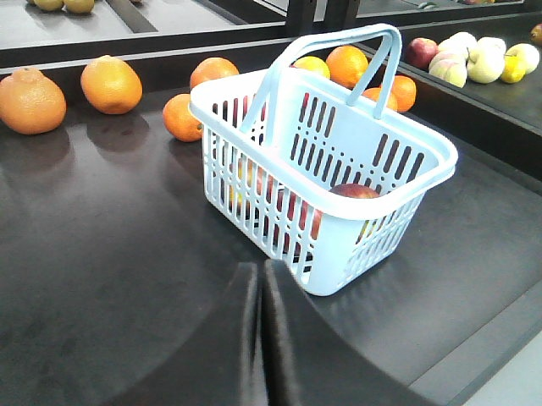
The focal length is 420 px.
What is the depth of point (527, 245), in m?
0.57
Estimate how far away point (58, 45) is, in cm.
77.0
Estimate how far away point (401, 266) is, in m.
0.51
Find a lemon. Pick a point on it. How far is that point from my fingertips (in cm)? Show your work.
Where the fingertips would meet: pixel (260, 291), depth: about 12.0 cm
Lemon: pixel (512, 74), depth: about 104.5 cm
Ahead = object depth - fingertip depth = 104.5 - 12.0 = 92.5 cm
Right of the fingertips: about 62.0 cm
Down from the fingertips: about -30.4 cm
Total distance = sqrt(ahead^2 + right^2 + down^2) = sqrt(92.5^2 + 62.0^2 + (-30.4)^2) = 115.4 cm
